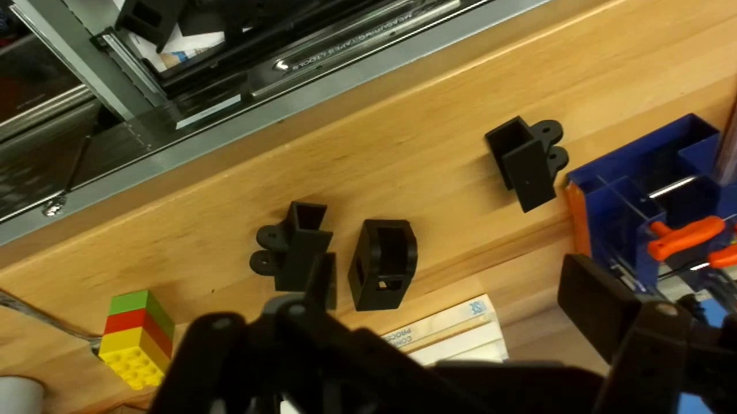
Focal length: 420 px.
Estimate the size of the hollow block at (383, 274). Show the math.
True span ≈ 9.1 cm
Opposite edges: (383, 219), (383, 310)
Span in the image = 310 - 219 = 91 px
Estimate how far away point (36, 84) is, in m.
0.504
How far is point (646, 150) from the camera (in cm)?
40.4
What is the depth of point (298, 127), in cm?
32.5
